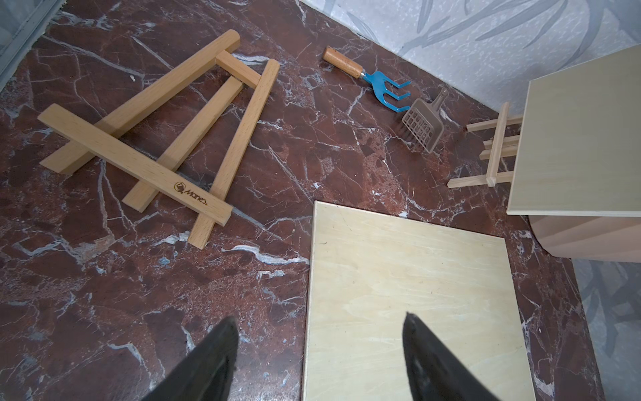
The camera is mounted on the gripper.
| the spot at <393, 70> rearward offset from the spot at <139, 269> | 26 cm |
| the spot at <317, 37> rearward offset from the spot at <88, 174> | 19 cm |
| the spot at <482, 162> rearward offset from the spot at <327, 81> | 13 cm |
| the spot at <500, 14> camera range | 47 cm |
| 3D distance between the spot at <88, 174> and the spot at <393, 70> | 56 cm |
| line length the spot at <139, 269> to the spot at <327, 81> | 40 cm |
